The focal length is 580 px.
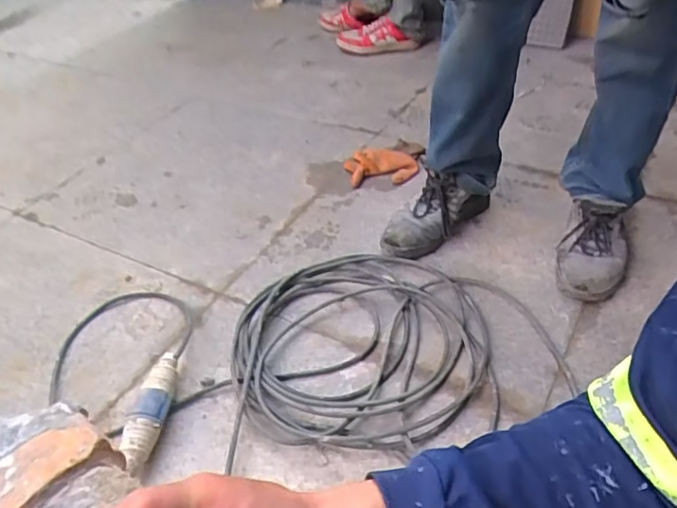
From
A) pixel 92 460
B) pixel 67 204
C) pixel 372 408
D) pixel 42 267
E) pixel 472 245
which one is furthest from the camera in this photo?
pixel 67 204

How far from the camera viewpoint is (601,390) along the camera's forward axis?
13.12 inches

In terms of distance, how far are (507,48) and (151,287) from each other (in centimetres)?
75.6

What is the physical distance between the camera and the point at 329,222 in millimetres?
1187

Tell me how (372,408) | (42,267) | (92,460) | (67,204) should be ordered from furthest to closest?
(67,204) → (42,267) → (372,408) → (92,460)

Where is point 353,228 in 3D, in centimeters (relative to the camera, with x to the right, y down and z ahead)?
(3.1, -5.0, 116.4)

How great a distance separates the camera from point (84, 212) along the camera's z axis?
53.23 inches

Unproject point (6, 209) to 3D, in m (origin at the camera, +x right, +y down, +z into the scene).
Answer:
(-0.751, -0.100, 1.380)

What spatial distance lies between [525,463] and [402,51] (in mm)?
1488

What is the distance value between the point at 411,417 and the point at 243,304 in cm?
38.1

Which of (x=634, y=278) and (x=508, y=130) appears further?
(x=508, y=130)

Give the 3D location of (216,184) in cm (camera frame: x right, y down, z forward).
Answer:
(-27.9, -16.0, 136.3)

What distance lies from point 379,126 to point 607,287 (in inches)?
27.65

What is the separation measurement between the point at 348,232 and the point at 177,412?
46.4 centimetres

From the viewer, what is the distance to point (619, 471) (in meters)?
0.308

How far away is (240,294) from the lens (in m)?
1.076

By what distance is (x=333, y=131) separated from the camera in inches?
56.14

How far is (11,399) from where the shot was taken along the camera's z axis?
0.972m

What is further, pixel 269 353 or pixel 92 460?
pixel 269 353

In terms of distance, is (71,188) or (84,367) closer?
(84,367)

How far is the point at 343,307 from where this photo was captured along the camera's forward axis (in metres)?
1.017

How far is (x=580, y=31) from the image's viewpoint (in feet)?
5.122

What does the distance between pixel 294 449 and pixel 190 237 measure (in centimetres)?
54.4
